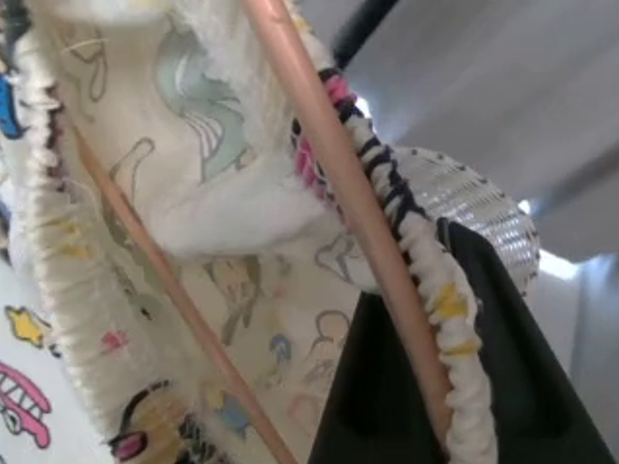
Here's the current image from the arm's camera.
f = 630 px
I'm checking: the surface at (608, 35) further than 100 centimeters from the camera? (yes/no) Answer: no
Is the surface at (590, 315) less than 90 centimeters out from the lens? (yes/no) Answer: no
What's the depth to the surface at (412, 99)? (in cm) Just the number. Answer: 110.5
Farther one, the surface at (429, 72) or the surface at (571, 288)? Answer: surface at (571, 288)
